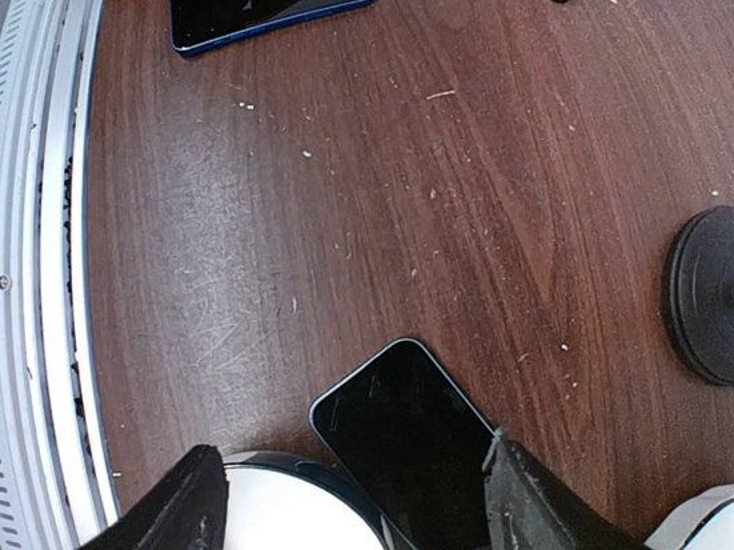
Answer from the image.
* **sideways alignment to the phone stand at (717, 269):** 0.214 metres to the right.
